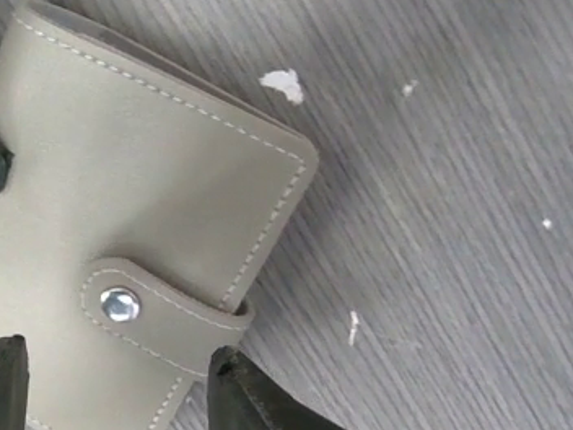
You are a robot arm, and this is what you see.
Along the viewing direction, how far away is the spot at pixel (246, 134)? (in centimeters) Approximately 15.6 centimeters.
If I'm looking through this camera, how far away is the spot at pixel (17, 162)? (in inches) Approximately 6.3 inches.
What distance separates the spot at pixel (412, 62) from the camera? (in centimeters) Approximately 16.6 centimeters.
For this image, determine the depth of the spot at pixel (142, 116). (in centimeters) Approximately 15.4 centimeters.
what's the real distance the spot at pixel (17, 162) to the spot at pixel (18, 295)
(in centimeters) Approximately 3.5 centimeters.
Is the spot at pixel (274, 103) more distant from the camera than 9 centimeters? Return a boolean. True
